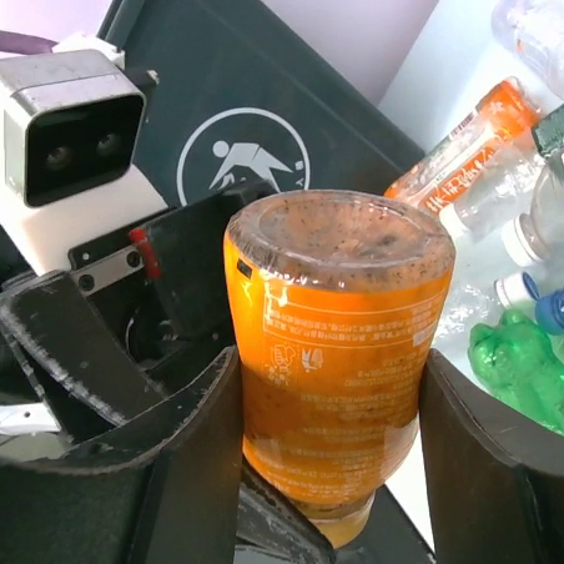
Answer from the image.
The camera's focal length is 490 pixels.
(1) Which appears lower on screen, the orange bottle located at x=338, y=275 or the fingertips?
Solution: The fingertips
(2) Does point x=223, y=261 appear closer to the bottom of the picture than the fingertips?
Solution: No
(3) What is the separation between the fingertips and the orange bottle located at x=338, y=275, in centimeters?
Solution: About 5.2 cm
